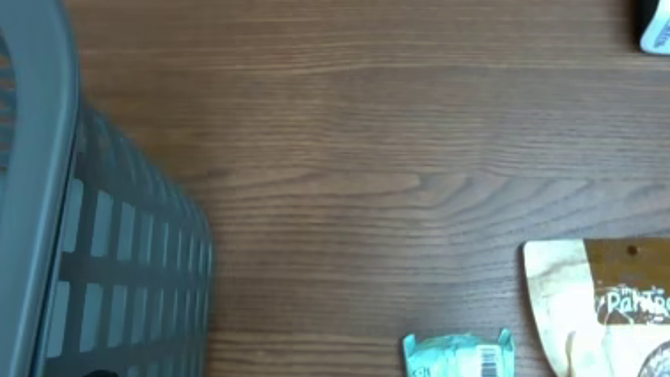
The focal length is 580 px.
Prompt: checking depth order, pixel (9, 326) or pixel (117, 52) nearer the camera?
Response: pixel (9, 326)

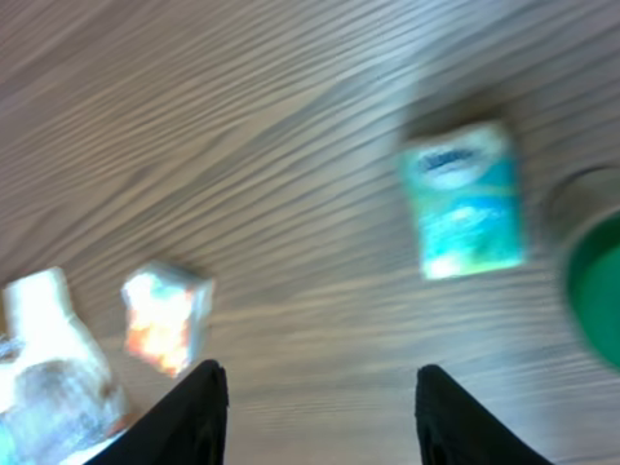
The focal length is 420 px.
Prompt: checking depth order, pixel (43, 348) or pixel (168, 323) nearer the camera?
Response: pixel (168, 323)

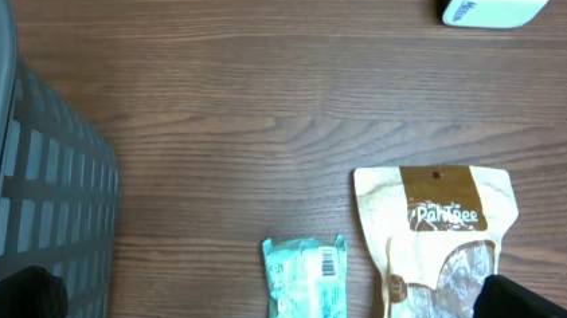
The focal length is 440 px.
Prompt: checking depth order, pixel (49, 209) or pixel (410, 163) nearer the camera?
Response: pixel (49, 209)

